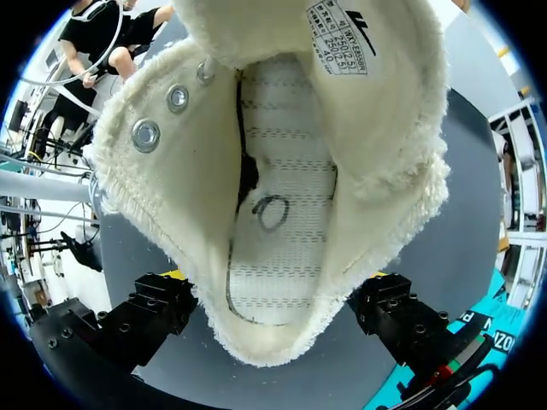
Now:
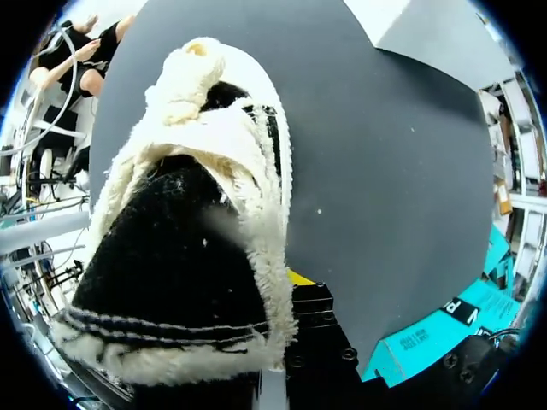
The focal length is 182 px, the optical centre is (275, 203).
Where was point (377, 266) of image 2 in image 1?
[424, 252]
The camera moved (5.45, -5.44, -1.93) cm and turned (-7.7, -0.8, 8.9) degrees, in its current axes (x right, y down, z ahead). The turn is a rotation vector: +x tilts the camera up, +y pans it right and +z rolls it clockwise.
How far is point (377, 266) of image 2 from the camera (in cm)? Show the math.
Same point in image 1: (424, 252)
Lens distortion: too large to triangulate
Estimated depth: about 15.1 cm
